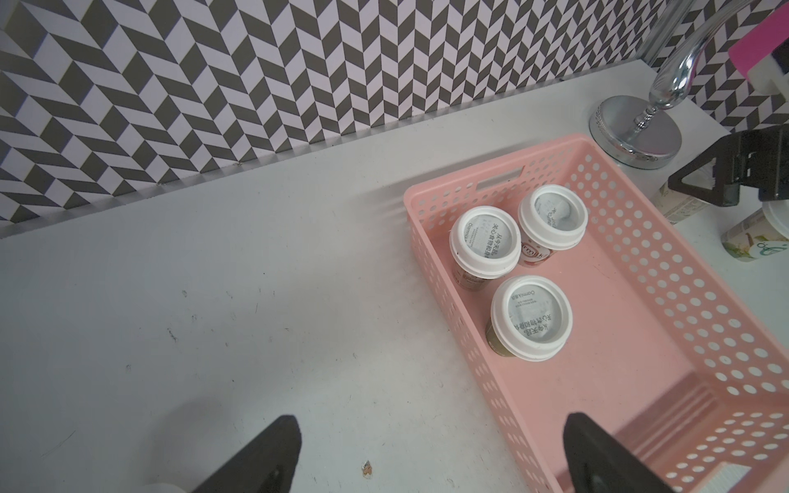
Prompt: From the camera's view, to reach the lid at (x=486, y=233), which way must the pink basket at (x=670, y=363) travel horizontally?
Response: Left

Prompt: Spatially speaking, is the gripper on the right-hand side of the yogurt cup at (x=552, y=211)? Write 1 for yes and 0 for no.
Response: 0

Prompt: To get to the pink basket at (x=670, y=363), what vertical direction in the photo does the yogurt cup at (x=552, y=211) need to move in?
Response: Down

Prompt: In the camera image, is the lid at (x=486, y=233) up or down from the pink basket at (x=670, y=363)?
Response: Up

